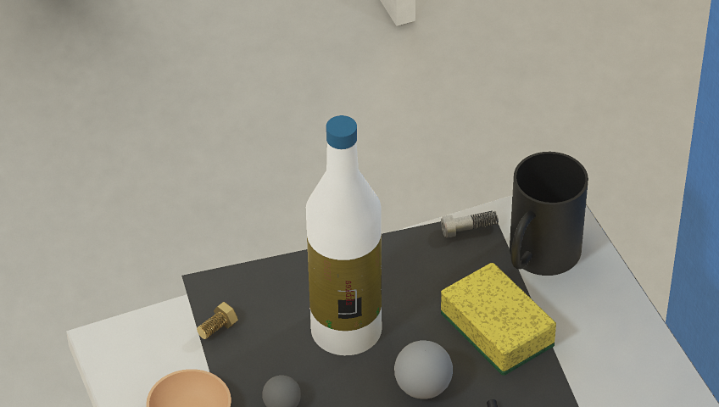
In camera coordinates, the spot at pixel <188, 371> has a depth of 2.20 m.
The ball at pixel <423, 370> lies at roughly 2.16 m from the camera.
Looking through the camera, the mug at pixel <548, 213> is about 2.25 m away.
